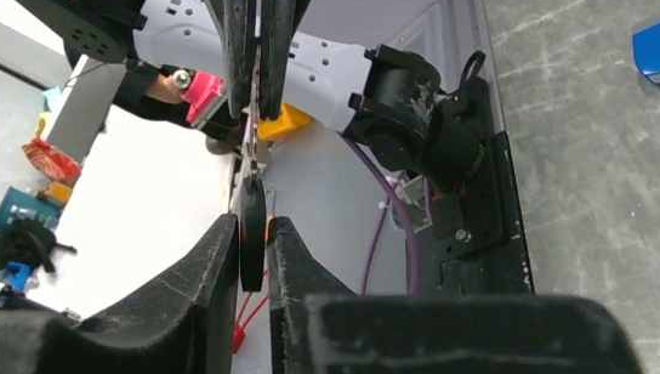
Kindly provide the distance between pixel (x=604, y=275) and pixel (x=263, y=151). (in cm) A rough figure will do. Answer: 67 cm
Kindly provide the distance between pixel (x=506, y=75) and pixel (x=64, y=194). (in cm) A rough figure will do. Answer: 273 cm
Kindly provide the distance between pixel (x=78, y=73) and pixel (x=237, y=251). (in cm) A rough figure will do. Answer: 82 cm
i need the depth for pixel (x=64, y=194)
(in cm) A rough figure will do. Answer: 274 cm
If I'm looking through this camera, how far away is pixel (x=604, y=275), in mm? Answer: 382 mm
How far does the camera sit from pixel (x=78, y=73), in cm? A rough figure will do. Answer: 82 cm
